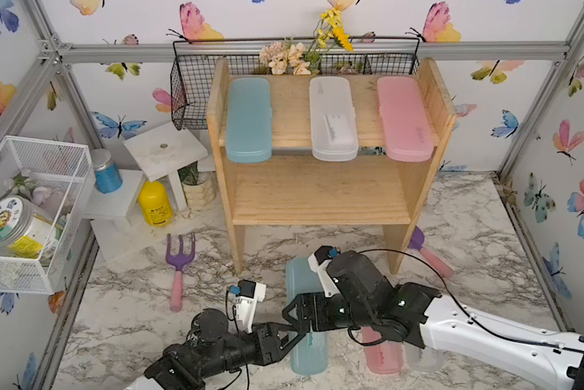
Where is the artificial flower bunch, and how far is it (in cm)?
(288, 57), 82.5 cm
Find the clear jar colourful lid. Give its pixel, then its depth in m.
(10, 219), 0.642 m
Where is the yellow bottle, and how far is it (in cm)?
(157, 206), 103.7 cm
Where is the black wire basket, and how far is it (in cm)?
(191, 74), 97.8 cm
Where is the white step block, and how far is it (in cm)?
(119, 234), 108.0 cm
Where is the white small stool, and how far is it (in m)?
(163, 150), 0.970 m
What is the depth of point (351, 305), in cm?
66.6
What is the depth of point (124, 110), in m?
1.10
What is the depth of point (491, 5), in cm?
89.8
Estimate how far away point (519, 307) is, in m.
0.97
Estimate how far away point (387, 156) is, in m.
0.66
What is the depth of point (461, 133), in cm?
116.0
